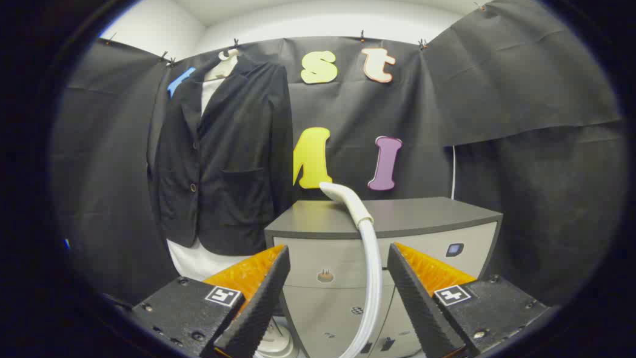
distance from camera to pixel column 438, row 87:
792 mm.
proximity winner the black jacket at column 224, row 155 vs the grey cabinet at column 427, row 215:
The grey cabinet.
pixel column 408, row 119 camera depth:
932 mm.
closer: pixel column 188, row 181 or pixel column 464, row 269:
Pixel column 464, row 269.
